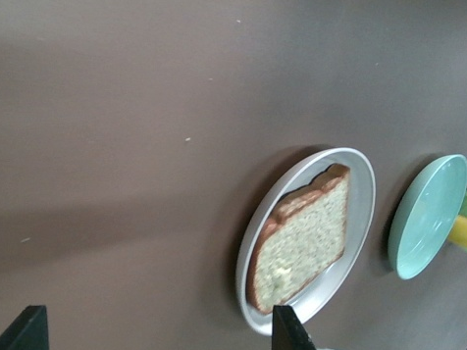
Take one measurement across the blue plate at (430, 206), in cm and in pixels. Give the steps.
True span ≈ 18.7 cm
Opposite edges: (398, 276), (452, 155)
Apparent span = √((452 - 398)² + (276 - 155)²) = 133 px
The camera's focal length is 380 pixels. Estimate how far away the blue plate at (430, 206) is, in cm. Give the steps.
Depth = focal length × true span / apparent span = 380 × 18.7 / 133 = 53.4 cm
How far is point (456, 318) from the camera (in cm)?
104.1
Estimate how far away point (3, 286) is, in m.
0.22
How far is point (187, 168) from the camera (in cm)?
27.6
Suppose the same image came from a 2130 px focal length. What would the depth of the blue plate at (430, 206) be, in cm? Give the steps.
Depth = focal length × true span / apparent span = 2130 × 18.7 / 133 = 299.5 cm
